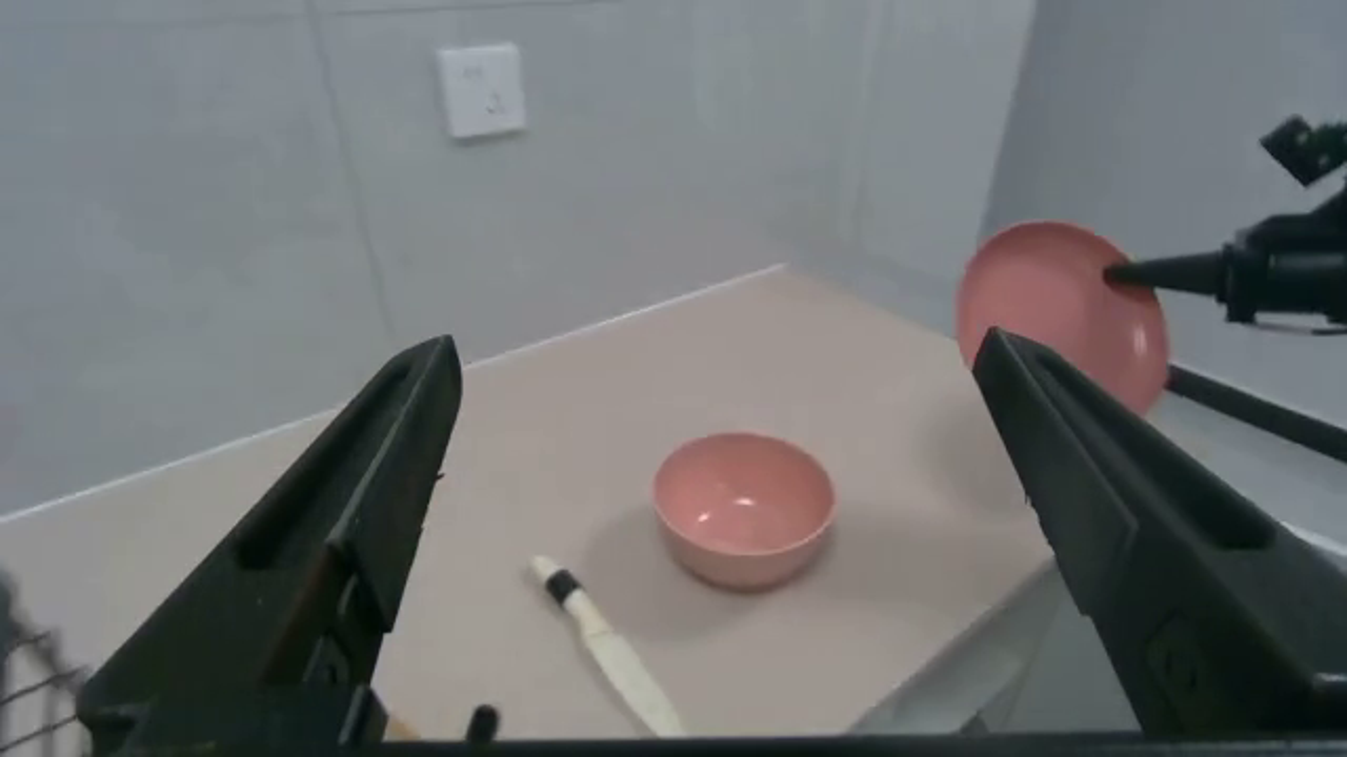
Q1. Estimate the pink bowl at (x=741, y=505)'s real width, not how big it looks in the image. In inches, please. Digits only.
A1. 5.8

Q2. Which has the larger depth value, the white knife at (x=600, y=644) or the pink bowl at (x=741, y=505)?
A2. pink bowl

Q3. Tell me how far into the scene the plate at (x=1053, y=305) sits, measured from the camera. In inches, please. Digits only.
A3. 21.9

